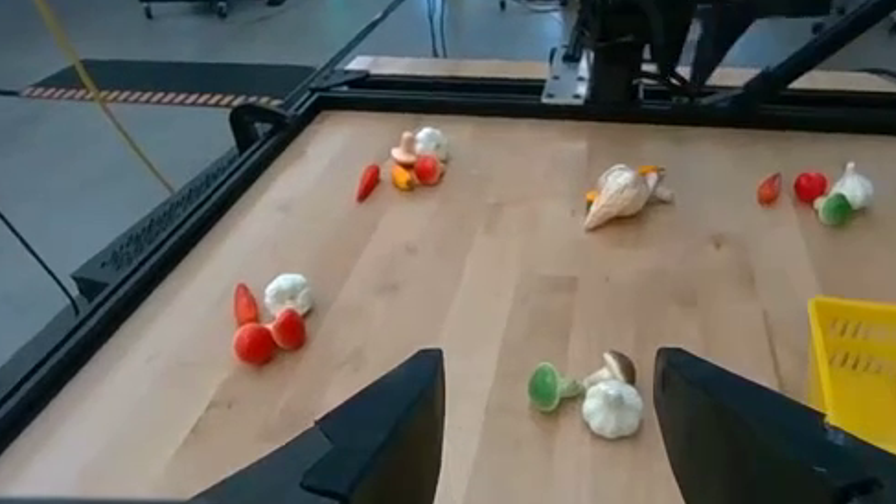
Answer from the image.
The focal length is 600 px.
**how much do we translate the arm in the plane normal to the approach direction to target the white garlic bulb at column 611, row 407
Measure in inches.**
2.3 inches to the right; 5.4 inches down.

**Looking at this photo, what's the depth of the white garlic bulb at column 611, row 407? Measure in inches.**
About 14.1 inches.

